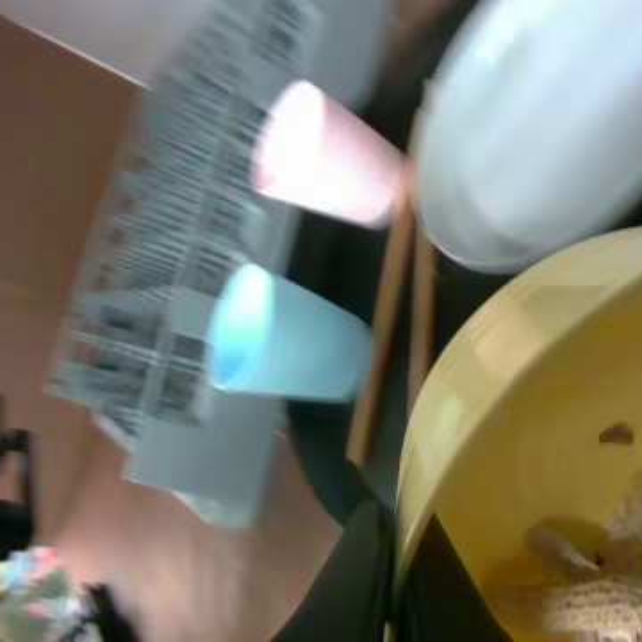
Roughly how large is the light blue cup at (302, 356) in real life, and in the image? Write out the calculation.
Actual size ≈ 10.5 cm
Opposite edges: (213, 315), (359, 383)
Size in pixels = √((359 − 213)² + (383 − 315)²) = 161 px
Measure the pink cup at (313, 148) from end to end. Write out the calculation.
Actual size ≈ 10.4 cm
Opposite edges: (262, 131), (402, 178)
Size in pixels = √((402 − 262)² + (178 − 131)²) = 148 px
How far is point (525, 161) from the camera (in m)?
0.32
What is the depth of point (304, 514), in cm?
39.8
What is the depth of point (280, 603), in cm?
39.2
